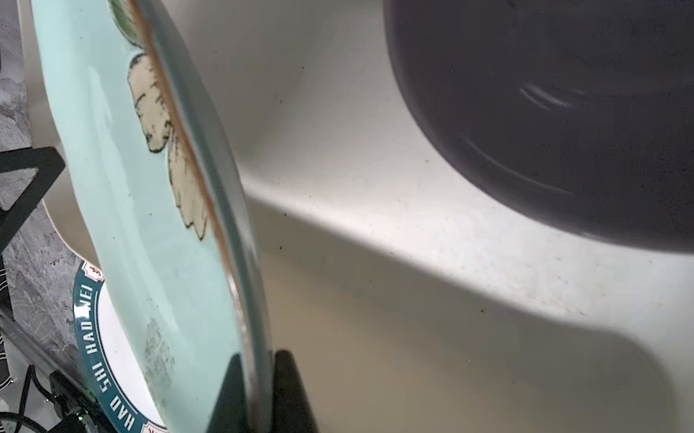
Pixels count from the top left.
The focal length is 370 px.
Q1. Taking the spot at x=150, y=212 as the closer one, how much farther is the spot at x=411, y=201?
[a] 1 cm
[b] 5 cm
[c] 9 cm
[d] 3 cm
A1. [b] 5 cm

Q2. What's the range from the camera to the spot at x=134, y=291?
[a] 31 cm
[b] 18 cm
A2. [b] 18 cm

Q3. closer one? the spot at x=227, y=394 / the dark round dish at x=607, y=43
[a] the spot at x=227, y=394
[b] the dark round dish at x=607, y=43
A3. [a] the spot at x=227, y=394

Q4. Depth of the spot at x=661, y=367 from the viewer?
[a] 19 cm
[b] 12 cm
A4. [a] 19 cm

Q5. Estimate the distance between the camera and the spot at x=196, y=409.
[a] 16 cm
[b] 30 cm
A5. [a] 16 cm

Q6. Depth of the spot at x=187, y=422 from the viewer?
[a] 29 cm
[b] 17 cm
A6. [b] 17 cm

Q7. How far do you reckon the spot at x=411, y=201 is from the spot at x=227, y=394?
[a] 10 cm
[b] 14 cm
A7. [b] 14 cm

